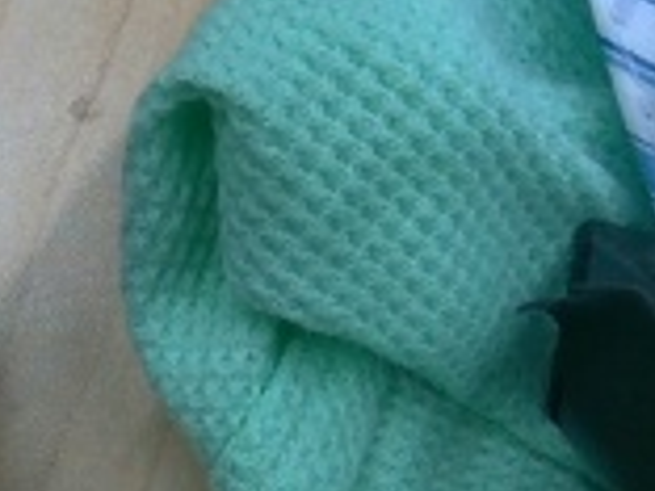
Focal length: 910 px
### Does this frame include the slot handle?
No.

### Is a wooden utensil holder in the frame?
No.

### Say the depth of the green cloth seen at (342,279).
79 mm.

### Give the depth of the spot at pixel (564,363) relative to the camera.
87 mm.

